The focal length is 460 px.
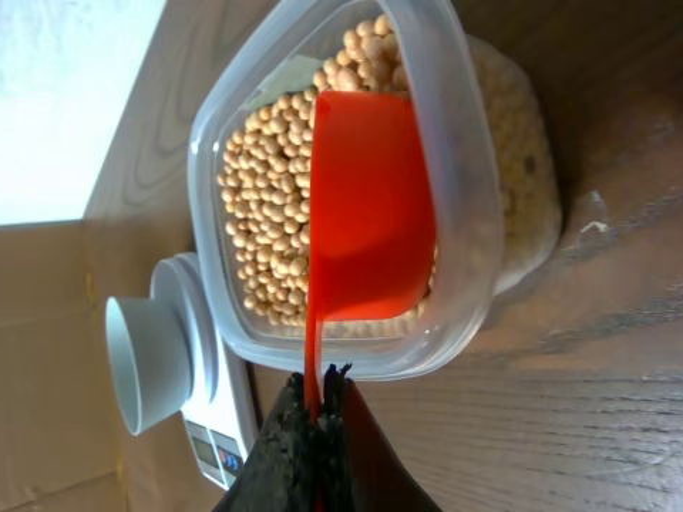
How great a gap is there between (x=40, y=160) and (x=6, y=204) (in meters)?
0.243

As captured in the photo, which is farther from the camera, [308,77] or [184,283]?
[184,283]

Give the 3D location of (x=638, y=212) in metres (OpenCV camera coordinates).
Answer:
(0.086, -0.013, 0.140)

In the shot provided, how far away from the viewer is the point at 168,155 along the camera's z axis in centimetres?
47.4

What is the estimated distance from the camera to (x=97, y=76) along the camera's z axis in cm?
51.8

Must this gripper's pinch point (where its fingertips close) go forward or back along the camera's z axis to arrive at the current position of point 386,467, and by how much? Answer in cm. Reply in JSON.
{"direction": "back", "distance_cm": 3.1}

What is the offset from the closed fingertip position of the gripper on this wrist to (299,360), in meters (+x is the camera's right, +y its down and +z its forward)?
(-0.008, 0.004, 0.075)

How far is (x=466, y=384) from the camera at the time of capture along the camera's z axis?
0.654ft

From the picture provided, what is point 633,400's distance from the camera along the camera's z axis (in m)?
0.148

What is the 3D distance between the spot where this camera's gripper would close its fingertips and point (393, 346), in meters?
0.041

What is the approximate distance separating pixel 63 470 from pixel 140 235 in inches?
28.11

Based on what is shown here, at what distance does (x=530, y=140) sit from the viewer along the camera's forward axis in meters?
0.143

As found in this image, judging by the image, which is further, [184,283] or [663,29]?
[184,283]

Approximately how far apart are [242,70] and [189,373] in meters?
0.275

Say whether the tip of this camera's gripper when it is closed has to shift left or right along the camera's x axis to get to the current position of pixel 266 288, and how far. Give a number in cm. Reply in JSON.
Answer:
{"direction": "left", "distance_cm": 2.7}

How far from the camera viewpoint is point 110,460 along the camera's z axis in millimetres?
1040

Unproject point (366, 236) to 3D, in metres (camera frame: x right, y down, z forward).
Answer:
(0.005, -0.004, 0.102)

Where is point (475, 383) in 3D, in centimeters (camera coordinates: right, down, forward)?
(5.5, 5.2, 19.5)

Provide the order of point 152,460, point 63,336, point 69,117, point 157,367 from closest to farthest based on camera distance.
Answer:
point 157,367
point 69,117
point 152,460
point 63,336

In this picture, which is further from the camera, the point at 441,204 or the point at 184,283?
the point at 184,283

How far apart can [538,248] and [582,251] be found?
19mm

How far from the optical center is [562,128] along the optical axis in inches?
6.06

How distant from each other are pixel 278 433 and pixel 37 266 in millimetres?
1179

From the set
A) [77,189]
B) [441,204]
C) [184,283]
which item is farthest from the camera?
[77,189]

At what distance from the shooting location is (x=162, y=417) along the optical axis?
0.367 meters

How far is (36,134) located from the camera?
0.621 m

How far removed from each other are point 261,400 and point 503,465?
8.56 inches
